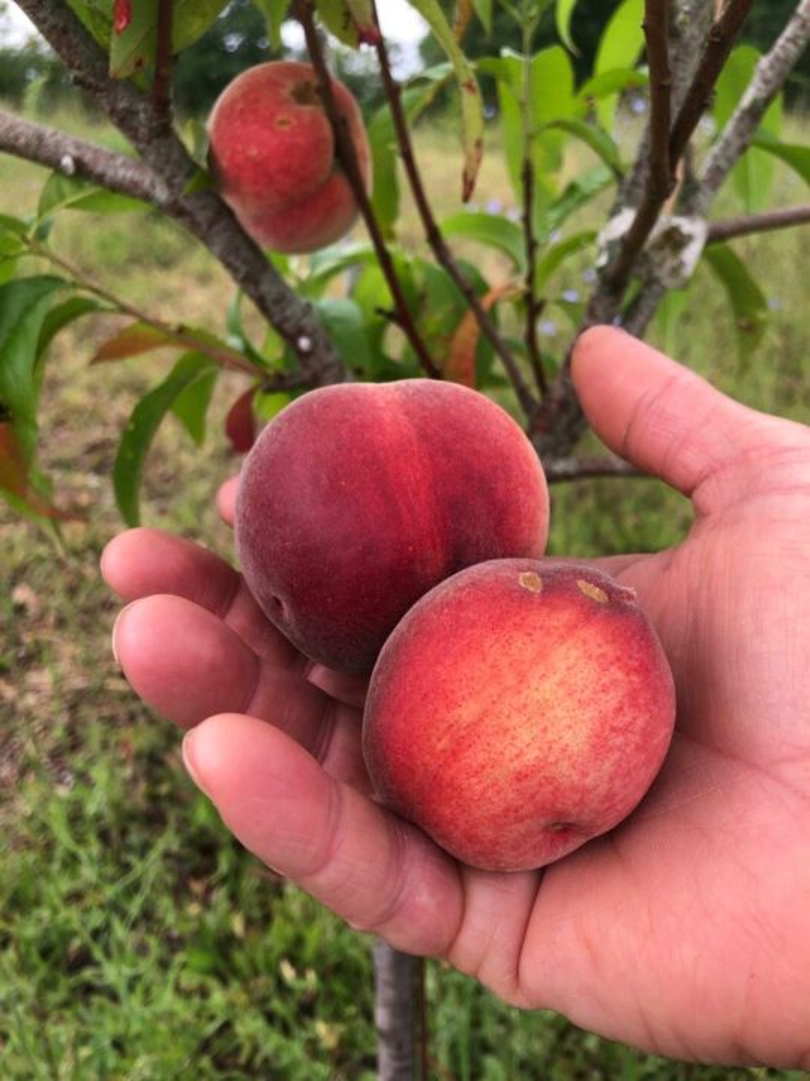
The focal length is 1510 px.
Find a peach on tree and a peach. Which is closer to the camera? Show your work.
Peach on tree: at (285, 156), depth ≈ 39.9 cm
Peach: at (380, 508), depth ≈ 34.6 cm
Comparison: 34.6 < 39.9
Answer: peach
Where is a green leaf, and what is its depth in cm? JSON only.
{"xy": [146, 433], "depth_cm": 42.0}
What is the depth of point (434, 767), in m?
0.33
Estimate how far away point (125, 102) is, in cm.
36.1
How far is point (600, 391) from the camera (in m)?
0.41
